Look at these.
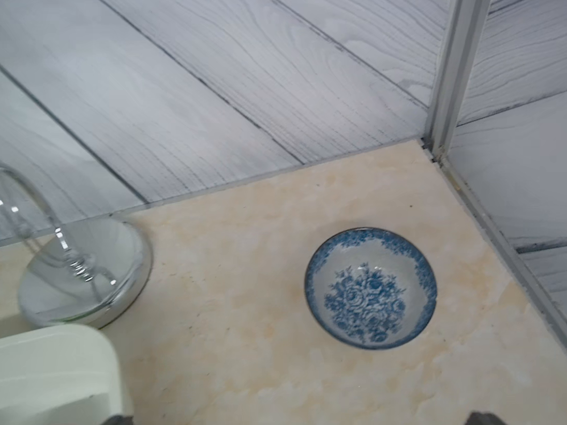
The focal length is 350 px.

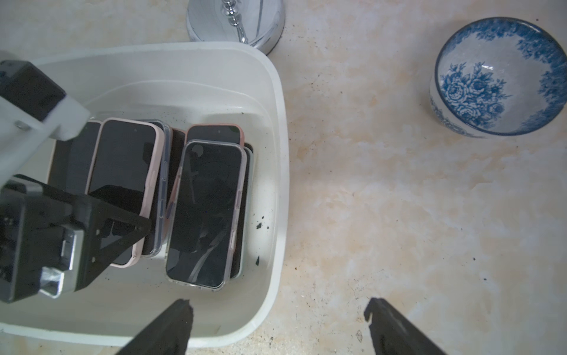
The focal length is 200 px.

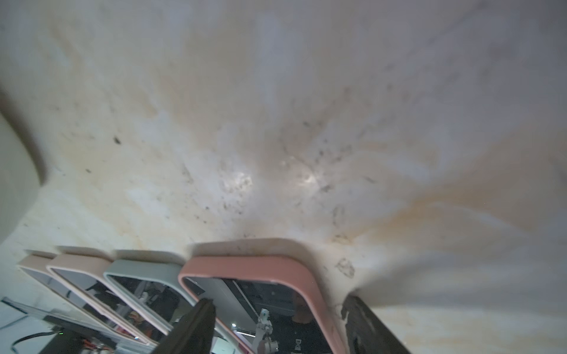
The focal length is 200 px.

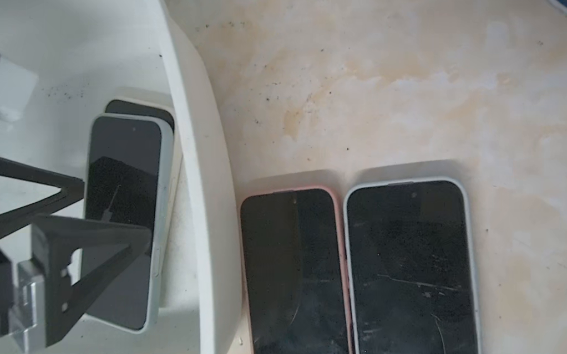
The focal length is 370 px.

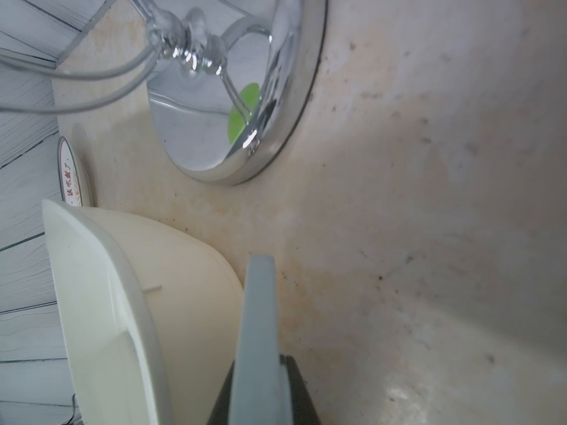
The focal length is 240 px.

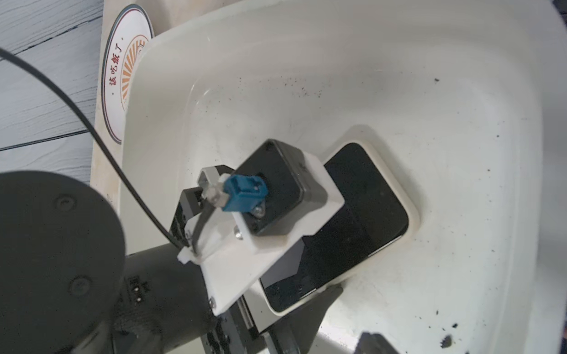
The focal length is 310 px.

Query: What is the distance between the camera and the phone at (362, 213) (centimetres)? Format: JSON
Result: {"result_cm": 20.9}
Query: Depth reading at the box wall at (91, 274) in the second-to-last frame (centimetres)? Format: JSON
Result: {"result_cm": 32.3}
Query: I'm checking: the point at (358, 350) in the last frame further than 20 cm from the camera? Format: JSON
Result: {"result": false}
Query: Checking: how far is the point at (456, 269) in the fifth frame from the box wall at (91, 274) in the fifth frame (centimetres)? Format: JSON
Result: {"result_cm": 42.1}
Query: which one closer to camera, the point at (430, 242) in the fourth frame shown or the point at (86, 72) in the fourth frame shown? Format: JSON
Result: {"result": "point at (430, 242) in the fourth frame shown"}
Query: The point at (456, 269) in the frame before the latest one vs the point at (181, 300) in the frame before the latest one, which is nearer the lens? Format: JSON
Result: {"result": "point at (456, 269) in the frame before the latest one"}
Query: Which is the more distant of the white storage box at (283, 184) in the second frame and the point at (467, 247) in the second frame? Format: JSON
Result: {"result": "point at (467, 247) in the second frame"}
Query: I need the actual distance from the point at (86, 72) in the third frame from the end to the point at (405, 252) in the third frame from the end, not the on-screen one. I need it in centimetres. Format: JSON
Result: {"result_cm": 29.3}
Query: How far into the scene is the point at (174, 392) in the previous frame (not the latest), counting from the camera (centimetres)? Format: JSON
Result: {"result_cm": 9.4}
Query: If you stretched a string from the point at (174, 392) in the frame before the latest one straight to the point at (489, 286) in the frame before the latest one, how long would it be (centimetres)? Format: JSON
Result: {"result_cm": 12.5}
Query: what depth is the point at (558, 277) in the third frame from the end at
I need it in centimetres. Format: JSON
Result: {"result_cm": 20.1}
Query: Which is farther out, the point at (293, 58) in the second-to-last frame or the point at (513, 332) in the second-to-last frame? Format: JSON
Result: {"result": "point at (293, 58) in the second-to-last frame"}
